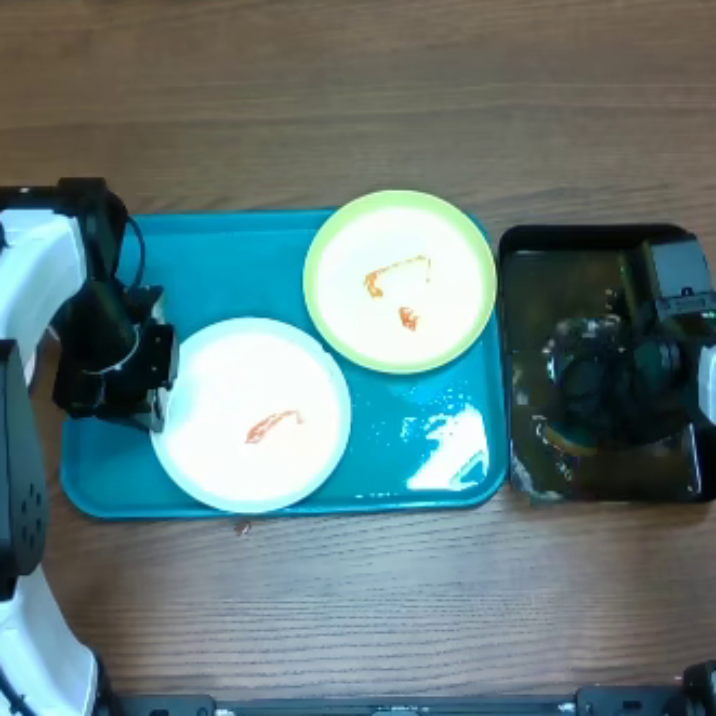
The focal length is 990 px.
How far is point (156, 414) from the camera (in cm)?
88.1
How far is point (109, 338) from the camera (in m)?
0.767
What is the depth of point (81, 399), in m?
0.804
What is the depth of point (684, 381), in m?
0.654
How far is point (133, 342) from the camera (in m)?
0.793
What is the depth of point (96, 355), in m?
0.771
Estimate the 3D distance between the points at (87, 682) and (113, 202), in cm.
36.8
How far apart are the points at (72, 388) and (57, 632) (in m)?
0.229
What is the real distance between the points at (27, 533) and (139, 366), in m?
0.302
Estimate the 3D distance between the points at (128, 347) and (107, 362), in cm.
2.1
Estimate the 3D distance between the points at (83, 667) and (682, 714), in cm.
42.5
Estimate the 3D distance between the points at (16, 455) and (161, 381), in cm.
29.6
